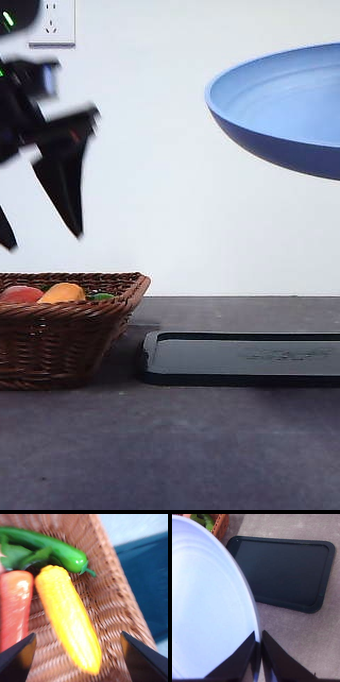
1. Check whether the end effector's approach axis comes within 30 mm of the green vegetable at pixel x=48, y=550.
No
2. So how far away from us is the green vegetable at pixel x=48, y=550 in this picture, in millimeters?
207
